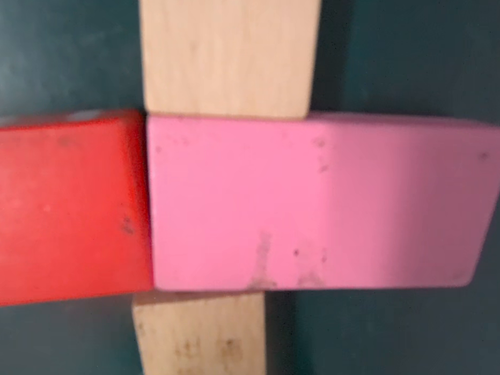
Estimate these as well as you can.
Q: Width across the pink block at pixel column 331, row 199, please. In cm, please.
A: 2.9 cm.
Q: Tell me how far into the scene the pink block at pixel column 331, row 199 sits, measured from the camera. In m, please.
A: 0.062 m.
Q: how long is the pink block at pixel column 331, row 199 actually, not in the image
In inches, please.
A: 2.5 in.
